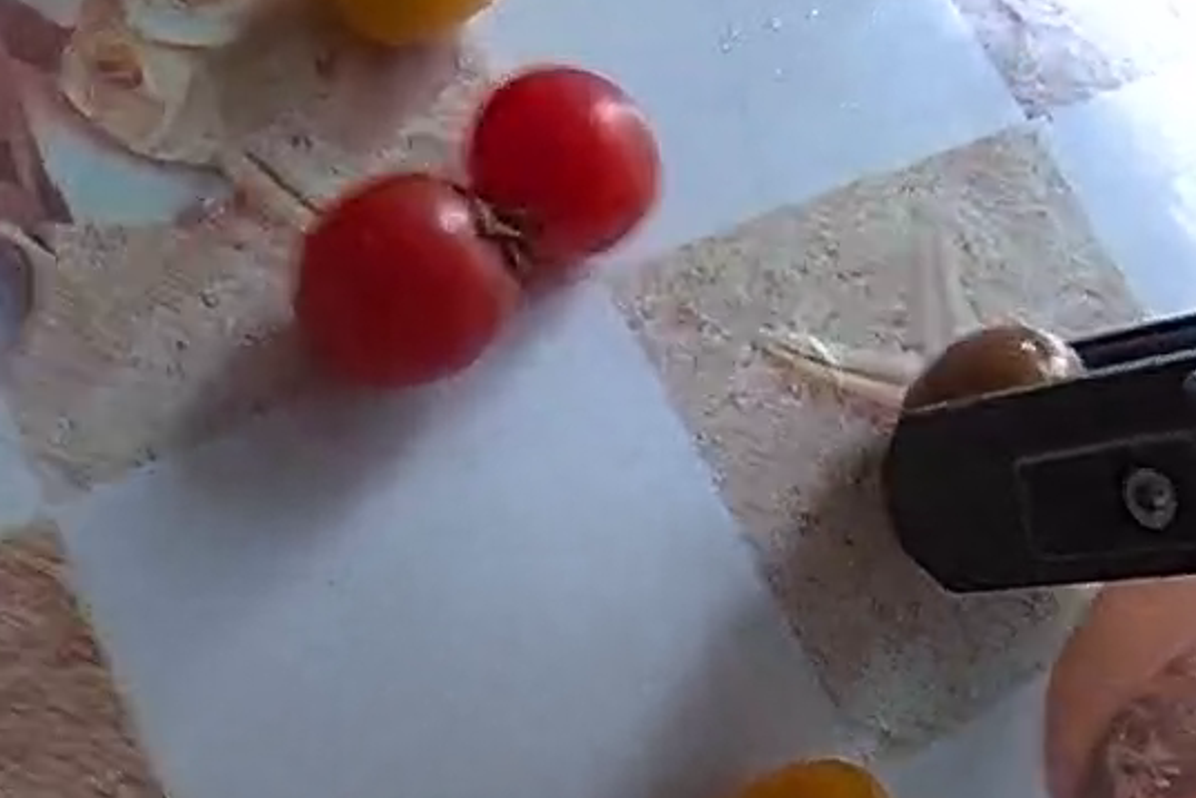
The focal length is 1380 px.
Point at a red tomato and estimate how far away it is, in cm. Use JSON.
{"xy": [402, 273], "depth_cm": 13.0}
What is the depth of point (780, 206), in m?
0.159
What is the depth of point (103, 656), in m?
0.133
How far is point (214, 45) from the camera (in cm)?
15.3
